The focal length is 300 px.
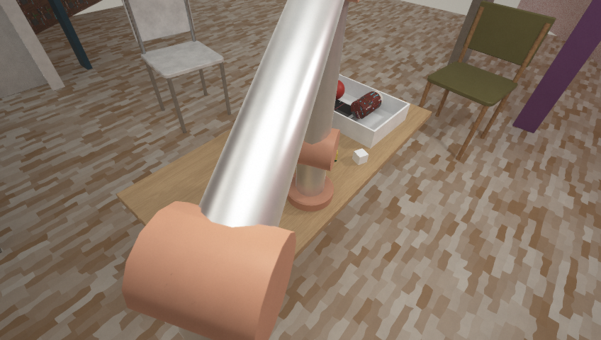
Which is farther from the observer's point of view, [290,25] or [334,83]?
[334,83]

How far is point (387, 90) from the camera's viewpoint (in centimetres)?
272.8

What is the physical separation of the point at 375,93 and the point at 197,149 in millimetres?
713

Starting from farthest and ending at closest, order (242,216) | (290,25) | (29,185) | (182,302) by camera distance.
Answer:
(29,185), (290,25), (242,216), (182,302)

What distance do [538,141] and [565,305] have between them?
1.36 m

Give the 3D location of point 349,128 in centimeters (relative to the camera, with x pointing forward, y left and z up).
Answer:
(109.3, -18.2, 15.3)

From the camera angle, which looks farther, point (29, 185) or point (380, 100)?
point (29, 185)

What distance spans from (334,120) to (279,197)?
2.857 ft

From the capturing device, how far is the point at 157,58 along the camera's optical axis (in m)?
2.01

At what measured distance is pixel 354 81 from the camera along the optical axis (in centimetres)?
128.2

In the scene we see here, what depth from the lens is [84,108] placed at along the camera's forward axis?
236.6cm

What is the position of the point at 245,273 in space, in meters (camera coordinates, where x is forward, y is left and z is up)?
(0.229, 0.043, -0.080)

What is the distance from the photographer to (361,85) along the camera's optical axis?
49.86 inches

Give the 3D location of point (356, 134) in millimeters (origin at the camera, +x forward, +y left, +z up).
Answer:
(1083, -206, 131)

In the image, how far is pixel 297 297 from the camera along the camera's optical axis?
1.33 meters

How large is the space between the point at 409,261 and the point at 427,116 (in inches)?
28.55

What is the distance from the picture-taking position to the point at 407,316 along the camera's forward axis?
4.240 feet

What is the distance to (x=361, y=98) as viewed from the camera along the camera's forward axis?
3.758ft

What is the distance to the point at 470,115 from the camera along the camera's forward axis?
8.106 feet

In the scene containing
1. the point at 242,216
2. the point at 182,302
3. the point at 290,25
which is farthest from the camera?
the point at 290,25

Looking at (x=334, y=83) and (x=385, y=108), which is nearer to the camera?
(x=334, y=83)

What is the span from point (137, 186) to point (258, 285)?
0.83 m

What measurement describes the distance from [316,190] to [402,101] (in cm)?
59.0
